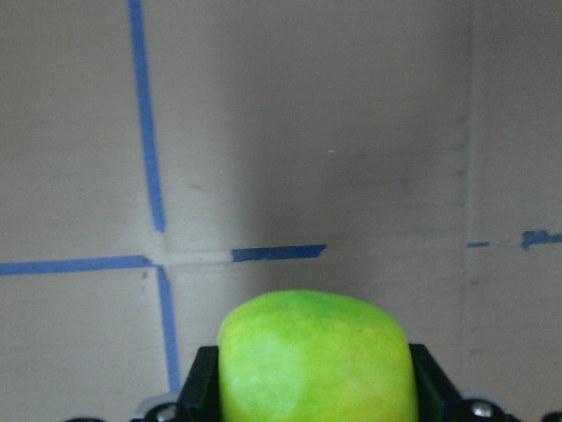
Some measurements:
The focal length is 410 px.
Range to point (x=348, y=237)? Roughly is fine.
12 inches
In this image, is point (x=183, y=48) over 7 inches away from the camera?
yep
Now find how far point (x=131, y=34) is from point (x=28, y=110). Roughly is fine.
4 inches
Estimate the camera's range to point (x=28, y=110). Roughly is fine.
12 inches
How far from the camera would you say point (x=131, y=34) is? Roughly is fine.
12 inches
